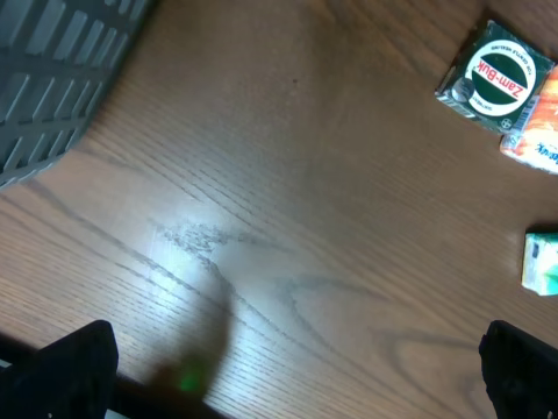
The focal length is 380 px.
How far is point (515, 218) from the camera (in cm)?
33.9
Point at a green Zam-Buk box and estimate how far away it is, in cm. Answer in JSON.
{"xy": [491, 86], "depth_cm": 28.9}
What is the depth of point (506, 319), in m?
0.362
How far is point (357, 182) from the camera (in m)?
0.327
